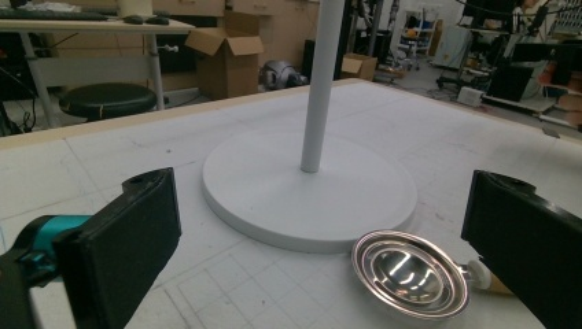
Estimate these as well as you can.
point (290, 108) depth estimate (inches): 19.5
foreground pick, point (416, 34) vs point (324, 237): point (324, 237)
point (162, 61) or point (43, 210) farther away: point (162, 61)
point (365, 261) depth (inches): 8.0
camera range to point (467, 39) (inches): 170.7
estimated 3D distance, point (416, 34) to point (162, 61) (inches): 159.1
